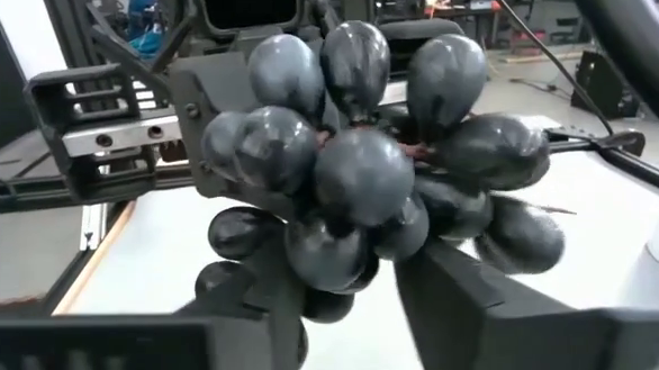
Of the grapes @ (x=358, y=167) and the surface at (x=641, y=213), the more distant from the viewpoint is the surface at (x=641, y=213).
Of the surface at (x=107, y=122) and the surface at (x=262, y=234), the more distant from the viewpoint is the surface at (x=107, y=122).
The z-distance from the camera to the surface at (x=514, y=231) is 94 millimeters.
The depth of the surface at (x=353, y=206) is 78 millimeters.
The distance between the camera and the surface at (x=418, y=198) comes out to 89 millimeters.
